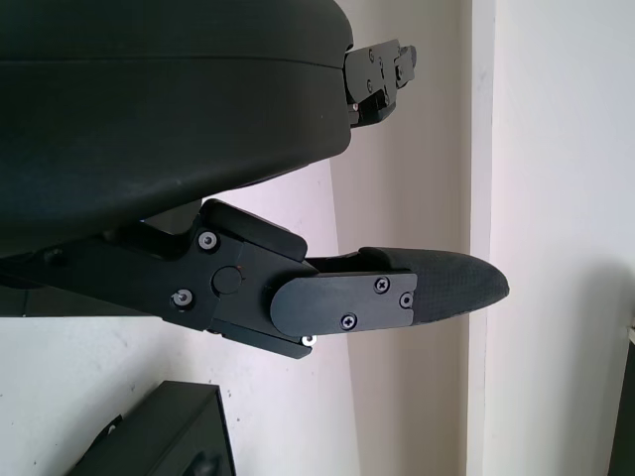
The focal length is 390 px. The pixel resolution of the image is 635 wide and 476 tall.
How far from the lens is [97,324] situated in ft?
0.52
